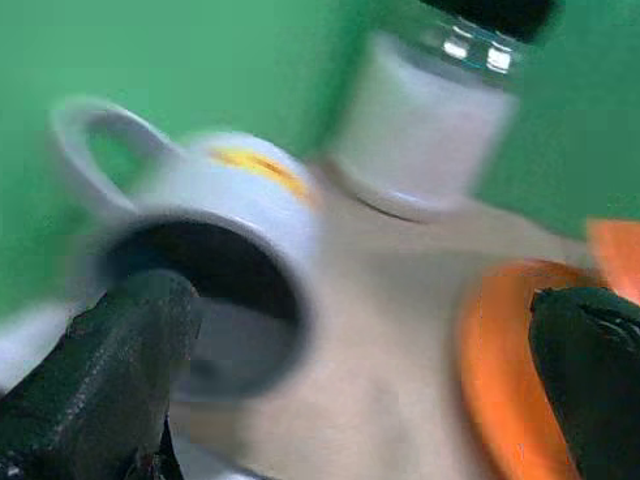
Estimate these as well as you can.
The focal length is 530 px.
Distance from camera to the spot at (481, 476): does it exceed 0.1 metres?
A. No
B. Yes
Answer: B. Yes
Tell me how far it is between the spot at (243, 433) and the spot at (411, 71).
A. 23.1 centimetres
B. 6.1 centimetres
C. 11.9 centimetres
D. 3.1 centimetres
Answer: A. 23.1 centimetres
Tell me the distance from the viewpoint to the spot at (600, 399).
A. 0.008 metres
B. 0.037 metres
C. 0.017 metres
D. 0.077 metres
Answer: D. 0.077 metres
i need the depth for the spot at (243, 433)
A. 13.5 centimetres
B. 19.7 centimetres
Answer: B. 19.7 centimetres
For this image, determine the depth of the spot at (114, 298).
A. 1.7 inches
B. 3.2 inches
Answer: B. 3.2 inches
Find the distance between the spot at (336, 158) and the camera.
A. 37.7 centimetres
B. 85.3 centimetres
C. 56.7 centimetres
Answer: A. 37.7 centimetres
